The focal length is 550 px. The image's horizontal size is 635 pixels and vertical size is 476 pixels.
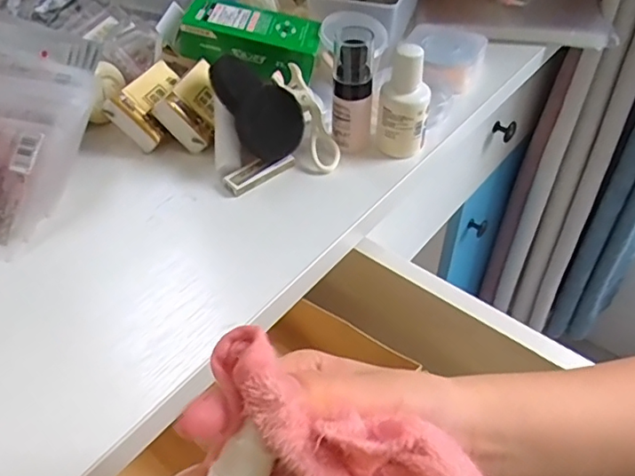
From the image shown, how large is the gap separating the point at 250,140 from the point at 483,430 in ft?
0.966

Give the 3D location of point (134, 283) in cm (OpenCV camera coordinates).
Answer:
(-14.1, 3.5, 42.5)

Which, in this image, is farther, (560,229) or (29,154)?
(560,229)

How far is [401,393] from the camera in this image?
20.9cm

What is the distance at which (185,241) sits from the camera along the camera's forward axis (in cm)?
43.2

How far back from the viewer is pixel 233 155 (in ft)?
1.515

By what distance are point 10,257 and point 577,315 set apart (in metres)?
0.945

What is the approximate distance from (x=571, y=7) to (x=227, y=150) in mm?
464

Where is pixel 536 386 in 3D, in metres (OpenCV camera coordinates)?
(0.104, 0.070, 0.261)

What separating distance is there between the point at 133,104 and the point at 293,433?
0.382m

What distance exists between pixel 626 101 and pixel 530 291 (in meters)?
0.379

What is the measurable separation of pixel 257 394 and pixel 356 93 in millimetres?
336

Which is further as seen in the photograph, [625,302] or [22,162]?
[625,302]

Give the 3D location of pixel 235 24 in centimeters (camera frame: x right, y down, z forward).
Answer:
(-7.6, -19.8, 50.9)

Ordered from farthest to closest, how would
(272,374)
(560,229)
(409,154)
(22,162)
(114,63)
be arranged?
(560,229)
(114,63)
(409,154)
(22,162)
(272,374)

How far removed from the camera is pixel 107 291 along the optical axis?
42.0cm

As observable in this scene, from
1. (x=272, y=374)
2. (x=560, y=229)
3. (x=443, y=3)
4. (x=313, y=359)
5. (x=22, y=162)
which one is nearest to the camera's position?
(x=272, y=374)

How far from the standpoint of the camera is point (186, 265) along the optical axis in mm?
432

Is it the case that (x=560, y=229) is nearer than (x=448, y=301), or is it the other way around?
(x=448, y=301)

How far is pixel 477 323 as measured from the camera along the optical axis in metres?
0.423

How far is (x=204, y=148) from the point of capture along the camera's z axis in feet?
1.587

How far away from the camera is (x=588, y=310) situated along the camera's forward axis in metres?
1.012

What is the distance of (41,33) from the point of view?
500 millimetres
